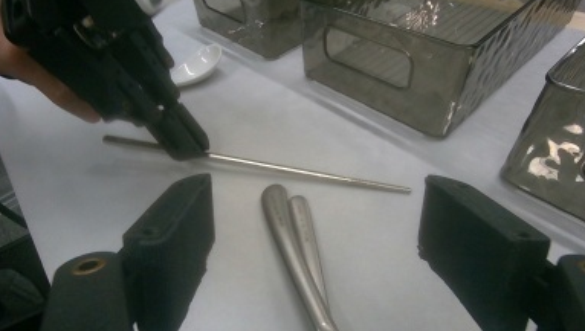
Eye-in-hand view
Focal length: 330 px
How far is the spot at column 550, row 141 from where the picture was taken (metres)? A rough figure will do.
Its depth is about 0.19 m.

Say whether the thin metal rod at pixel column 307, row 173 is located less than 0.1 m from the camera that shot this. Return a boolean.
false

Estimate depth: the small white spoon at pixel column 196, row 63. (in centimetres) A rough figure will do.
Around 36 cm.

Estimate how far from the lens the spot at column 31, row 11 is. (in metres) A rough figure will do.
0.15 m.

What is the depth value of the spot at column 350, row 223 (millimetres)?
Close to 213 mm.

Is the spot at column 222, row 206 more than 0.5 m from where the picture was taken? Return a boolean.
false

